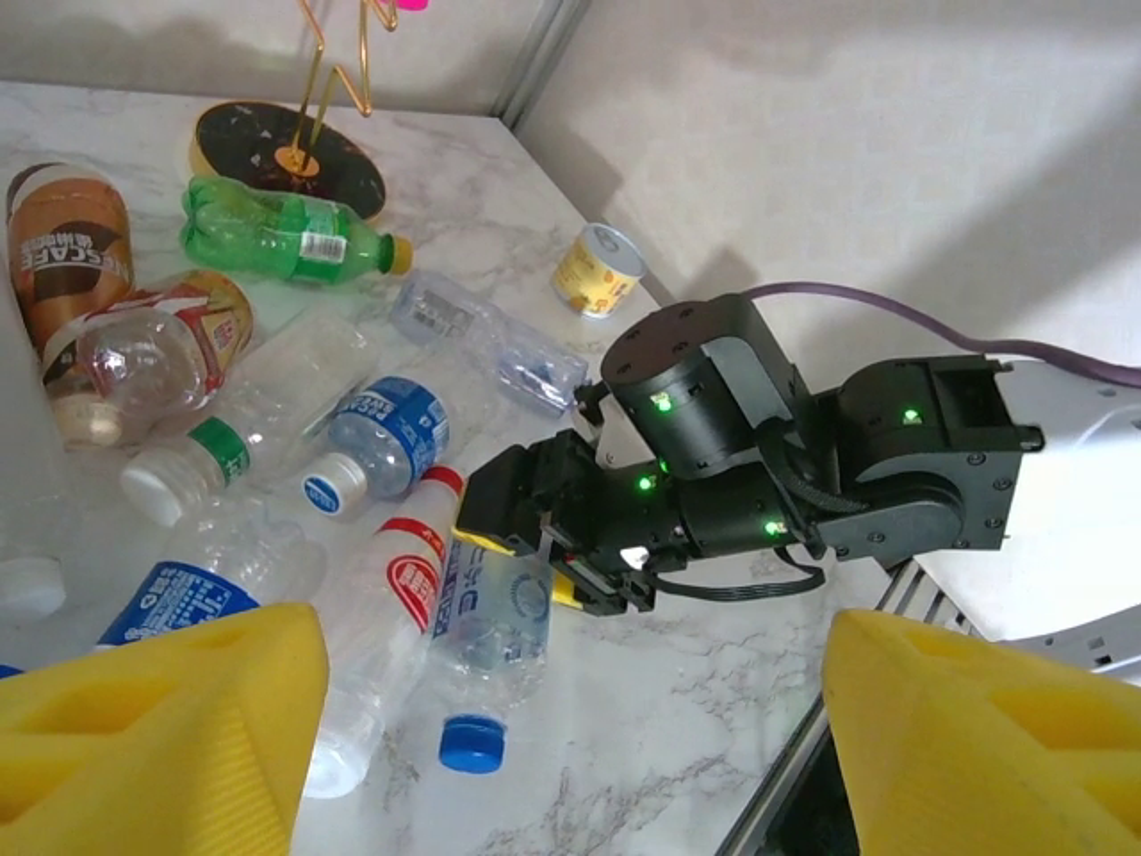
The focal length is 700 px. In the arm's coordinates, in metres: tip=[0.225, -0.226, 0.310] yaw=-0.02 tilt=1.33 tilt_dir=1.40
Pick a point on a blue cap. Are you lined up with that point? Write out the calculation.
Blue cap: at (473, 740)
Where the gripper would land if lowered vertically: below the picture
Gap right in the picture ≈ 0.092 m
Gap up in the picture ≈ 0.081 m
Picture right, in the arm's axes = (cos(yaw), sin(yaw)) = (cos(-0.02), sin(-0.02)) = (1.000, -0.020)
Picture up, in the arm's axes = (-sin(yaw), cos(yaw)) = (0.020, 1.000)
Move = gap right × picture right + gap up × picture up = 0.092 × (1.000, -0.020) + 0.081 × (0.020, 1.000) = (0.094, 0.079) m
Target = tip + move = (0.225, -0.226) + (0.094, 0.079) = (0.319, -0.147) m
Distance to move = √(0.094² + 0.079²) = 0.123 m
Lined up (within 0.02 m)? 0.123 ≥ 0.02, so no
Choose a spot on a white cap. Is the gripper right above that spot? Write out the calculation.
White cap: at (334, 485)
Where the gripper would land if lowered vertically: below the picture
Gap right in the picture ≈ -0.008 m
Gap up in the picture ≈ 0.197 m
Picture right, in the arm's axes = (cos(yaw), sin(yaw)) = (cos(-0.02), sin(-0.02)) = (1.000, -0.020)
Picture up, in the arm's axes = (-sin(yaw), cos(yaw)) = (0.020, 1.000)
Move = gap right × picture right + gap up × picture up = -0.008 × (1.000, -0.020) + 0.197 × (0.020, 1.000) = (-0.004, 0.197) m
Target = tip + move = (0.225, -0.226) + (-0.004, 0.197) = (0.221, -0.029) m
Distance to move = √((-0.004)² + 0.197²) = 0.197 m
Lined up (within 0.02 m)? 0.197 ≥ 0.02, so no
